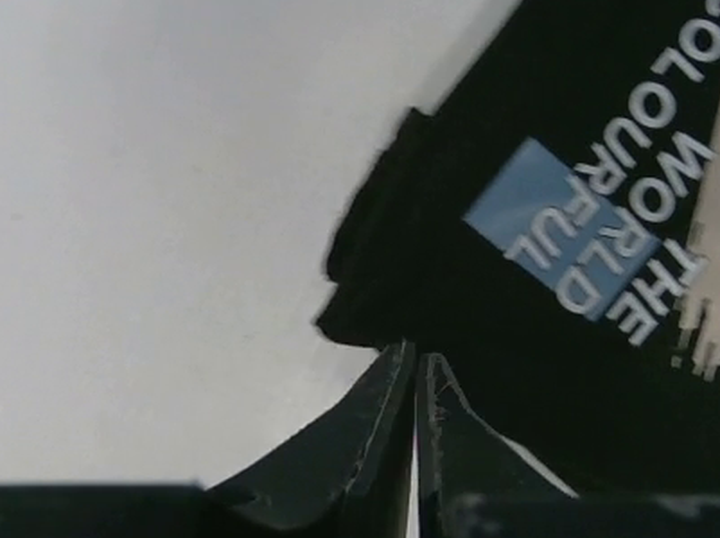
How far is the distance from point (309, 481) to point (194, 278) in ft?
0.60

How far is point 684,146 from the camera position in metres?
0.20

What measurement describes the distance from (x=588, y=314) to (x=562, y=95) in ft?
0.22

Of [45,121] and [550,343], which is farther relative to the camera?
[45,121]

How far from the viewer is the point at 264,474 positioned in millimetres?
84

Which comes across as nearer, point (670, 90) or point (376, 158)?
point (670, 90)

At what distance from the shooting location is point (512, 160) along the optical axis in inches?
8.23

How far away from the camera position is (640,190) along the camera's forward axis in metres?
0.20

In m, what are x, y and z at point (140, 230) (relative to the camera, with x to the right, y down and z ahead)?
(-0.077, -0.013, 0.259)

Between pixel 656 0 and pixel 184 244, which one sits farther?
pixel 184 244

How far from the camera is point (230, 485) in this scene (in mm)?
82

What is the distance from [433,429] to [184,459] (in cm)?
18.3

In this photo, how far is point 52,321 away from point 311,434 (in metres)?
0.20

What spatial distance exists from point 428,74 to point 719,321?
124 millimetres

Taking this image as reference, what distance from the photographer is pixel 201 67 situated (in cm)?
25.4

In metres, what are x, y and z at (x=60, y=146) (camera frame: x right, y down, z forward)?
(-0.105, -0.043, 0.263)

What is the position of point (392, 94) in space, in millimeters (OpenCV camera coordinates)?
(12, -60, 244)

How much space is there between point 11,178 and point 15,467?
105 millimetres

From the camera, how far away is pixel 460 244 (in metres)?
0.21

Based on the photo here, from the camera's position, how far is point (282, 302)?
0.827ft

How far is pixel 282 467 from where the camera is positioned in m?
0.09
